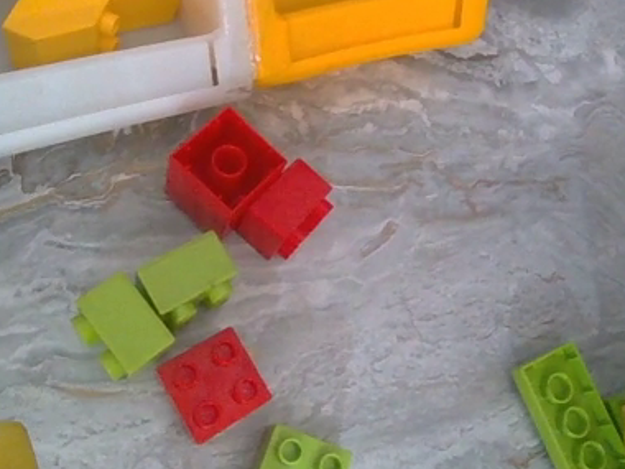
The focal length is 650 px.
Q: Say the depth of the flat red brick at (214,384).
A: Approx. 23.9 cm.
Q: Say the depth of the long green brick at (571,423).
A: Approx. 28.1 cm.
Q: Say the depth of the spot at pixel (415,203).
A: Approx. 30.5 cm.
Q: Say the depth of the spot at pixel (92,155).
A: Approx. 27.3 cm.
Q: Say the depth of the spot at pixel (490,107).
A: Approx. 33.4 cm.
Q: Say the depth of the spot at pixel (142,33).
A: Approx. 29.1 cm.
